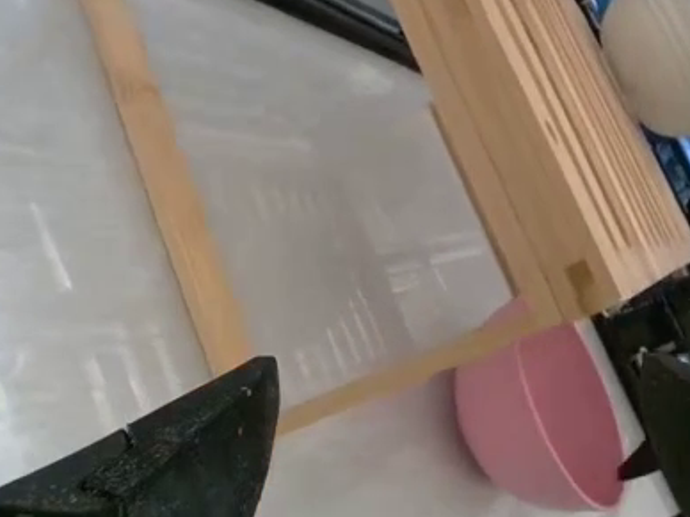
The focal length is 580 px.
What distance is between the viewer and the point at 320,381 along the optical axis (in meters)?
0.31

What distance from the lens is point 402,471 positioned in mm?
328

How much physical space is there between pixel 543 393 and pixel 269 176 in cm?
26.3

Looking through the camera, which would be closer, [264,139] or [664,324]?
[264,139]

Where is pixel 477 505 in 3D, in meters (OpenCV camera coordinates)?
(0.088, 0.164, 0.368)

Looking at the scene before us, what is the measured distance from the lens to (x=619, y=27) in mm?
428

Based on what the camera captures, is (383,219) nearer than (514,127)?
No

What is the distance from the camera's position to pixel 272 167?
1.199ft

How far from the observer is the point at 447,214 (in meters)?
0.54

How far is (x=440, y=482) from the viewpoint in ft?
1.14

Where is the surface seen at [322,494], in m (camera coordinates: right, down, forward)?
(-0.010, 0.115, 0.278)

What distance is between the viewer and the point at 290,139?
15.49 inches

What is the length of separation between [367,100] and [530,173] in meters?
0.36

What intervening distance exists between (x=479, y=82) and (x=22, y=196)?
0.587ft

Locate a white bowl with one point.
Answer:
[687, 54]

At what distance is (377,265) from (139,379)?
0.666 ft

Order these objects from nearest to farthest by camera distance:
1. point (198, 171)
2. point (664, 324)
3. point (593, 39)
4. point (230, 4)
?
1. point (198, 171)
2. point (230, 4)
3. point (593, 39)
4. point (664, 324)

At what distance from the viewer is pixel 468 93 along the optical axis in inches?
7.18
